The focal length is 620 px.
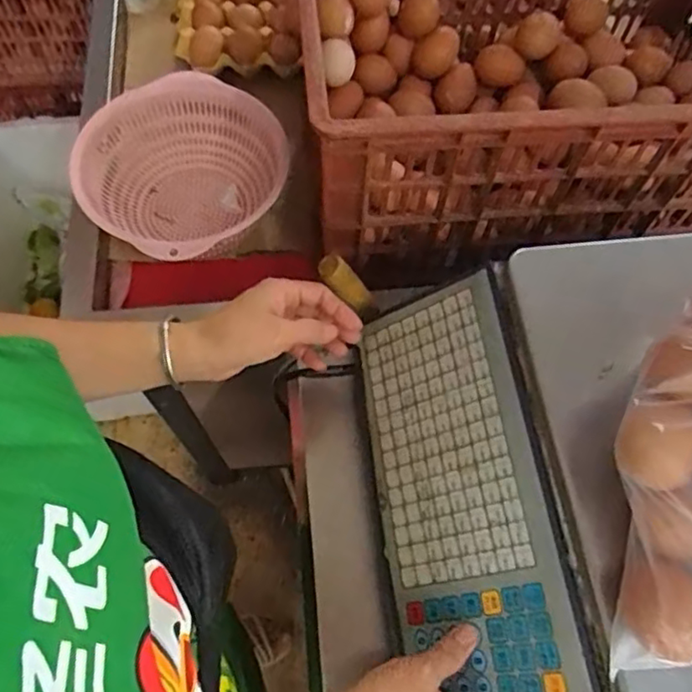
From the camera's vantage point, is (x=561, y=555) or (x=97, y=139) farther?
(x=97, y=139)

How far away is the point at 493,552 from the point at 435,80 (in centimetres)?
52.7

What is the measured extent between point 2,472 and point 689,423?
0.317m

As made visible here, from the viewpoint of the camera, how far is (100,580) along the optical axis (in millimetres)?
233

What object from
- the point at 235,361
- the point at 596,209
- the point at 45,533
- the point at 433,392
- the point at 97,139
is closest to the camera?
the point at 45,533

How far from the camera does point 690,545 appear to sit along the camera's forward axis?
0.330 metres

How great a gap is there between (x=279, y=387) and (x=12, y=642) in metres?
0.441

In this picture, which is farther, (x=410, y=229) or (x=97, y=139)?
(x=97, y=139)

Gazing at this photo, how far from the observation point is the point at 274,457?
117.9cm

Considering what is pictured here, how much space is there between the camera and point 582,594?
0.382 metres

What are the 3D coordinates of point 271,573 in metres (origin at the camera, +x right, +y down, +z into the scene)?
(-0.156, 0.472, 1.295)

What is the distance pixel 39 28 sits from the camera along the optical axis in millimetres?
1367

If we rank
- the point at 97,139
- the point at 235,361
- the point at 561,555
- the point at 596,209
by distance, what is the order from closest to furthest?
the point at 561,555 < the point at 235,361 < the point at 596,209 < the point at 97,139

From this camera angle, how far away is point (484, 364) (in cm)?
46.4

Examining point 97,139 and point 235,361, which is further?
point 97,139

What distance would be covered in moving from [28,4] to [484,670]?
151.0 cm

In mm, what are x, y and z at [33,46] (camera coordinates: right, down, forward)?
(-704, -674, 1404)

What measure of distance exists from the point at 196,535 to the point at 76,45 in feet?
4.495

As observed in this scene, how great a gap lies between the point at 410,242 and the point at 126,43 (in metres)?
0.545

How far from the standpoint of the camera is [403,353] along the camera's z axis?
522mm

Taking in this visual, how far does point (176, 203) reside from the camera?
2.425 ft

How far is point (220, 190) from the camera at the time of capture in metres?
0.743

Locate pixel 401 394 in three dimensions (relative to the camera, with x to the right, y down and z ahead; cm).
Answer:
(4.6, 4.0, 51.4)
